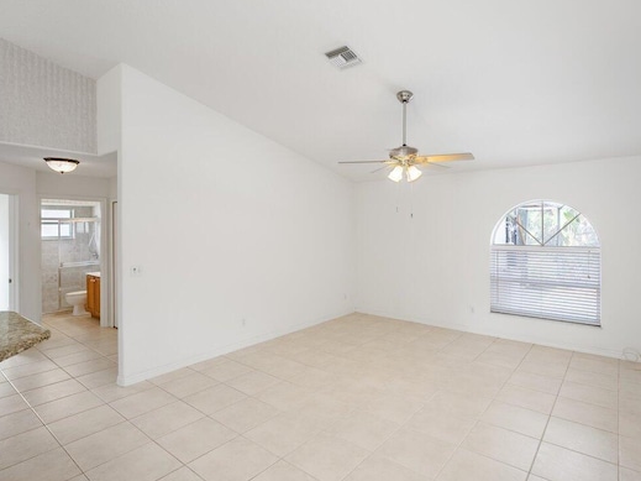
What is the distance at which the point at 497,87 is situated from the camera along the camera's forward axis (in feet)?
10.2

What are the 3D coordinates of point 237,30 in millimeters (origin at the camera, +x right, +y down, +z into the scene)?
(-675, -1728, 3010)

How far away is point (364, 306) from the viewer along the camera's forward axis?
7021 millimetres

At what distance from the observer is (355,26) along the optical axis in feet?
8.83

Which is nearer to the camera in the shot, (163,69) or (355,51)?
(355,51)

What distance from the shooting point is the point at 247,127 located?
4966 millimetres

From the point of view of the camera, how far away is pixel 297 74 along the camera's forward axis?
350 centimetres

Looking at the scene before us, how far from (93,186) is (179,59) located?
3.48 metres

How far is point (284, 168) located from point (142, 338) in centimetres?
301

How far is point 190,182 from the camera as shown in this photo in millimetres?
4335

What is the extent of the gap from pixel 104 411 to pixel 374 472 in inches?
94.8

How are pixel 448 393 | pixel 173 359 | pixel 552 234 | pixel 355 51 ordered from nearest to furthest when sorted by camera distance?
pixel 355 51
pixel 448 393
pixel 173 359
pixel 552 234

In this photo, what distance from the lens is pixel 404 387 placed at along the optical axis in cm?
367

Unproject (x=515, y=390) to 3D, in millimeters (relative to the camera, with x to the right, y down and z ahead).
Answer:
(1962, 1498, 3555)

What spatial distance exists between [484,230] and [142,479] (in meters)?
5.00

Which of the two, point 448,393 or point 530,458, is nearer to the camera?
point 530,458

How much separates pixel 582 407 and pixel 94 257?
356 inches

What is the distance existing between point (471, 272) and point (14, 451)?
5449 mm

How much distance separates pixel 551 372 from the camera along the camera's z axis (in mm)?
3956

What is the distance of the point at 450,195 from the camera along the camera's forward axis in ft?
18.8

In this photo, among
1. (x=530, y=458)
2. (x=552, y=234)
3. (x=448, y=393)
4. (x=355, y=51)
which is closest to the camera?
(x=530, y=458)

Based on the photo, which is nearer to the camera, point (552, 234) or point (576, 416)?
point (576, 416)

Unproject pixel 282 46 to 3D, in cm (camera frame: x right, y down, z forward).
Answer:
(-32, -166, 311)
